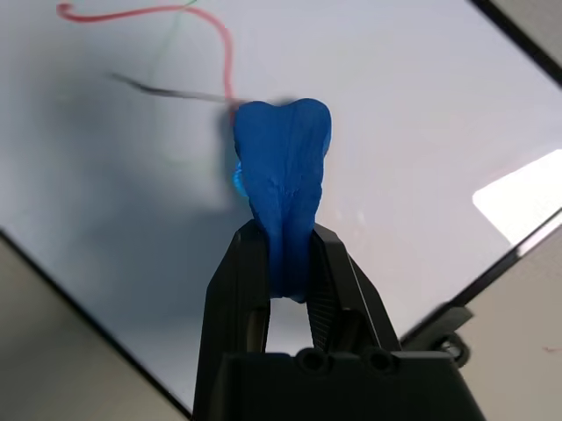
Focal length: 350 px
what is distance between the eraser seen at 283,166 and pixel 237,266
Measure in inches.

1.6 in.

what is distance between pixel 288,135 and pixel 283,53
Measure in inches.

2.1 in.

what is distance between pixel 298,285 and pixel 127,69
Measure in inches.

4.9 in.

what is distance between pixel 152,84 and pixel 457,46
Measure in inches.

5.4 in.

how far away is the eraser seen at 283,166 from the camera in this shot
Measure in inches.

4.6 in.

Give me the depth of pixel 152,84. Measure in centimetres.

15.7 cm.

